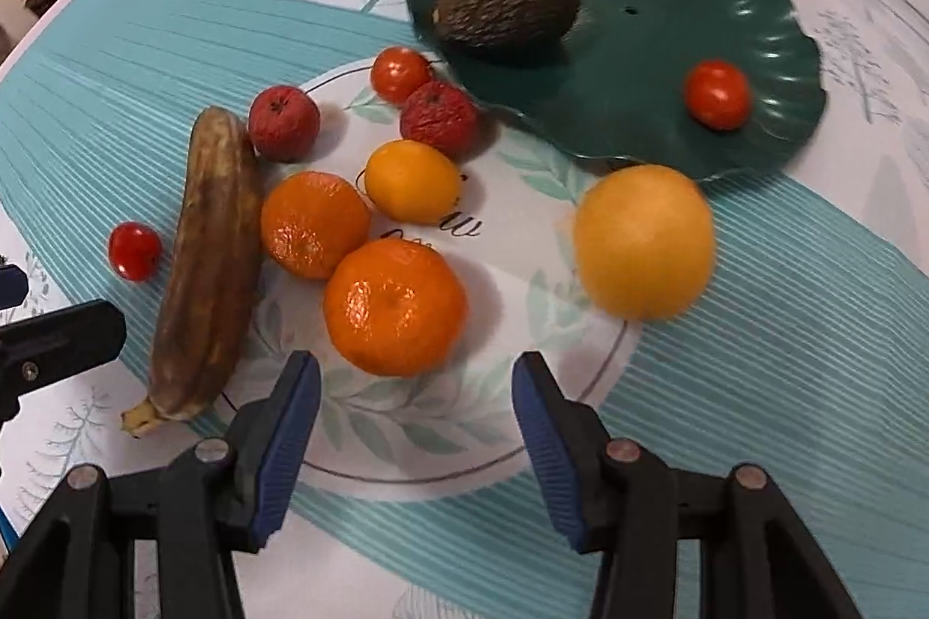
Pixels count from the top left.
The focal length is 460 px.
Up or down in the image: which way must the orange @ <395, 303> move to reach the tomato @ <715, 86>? up
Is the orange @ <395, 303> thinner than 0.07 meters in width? yes
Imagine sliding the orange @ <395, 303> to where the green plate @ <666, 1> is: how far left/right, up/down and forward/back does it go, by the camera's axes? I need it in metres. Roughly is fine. 0.16 meters to the right / 0.16 meters up / 0.08 meters forward
